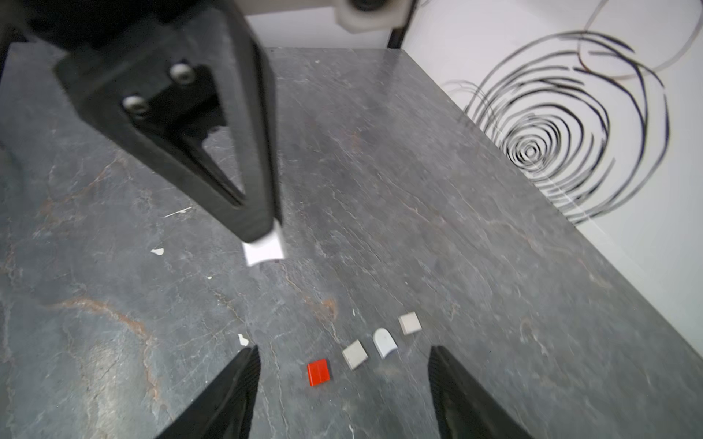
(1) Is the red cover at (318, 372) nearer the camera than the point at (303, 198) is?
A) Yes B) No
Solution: A) Yes
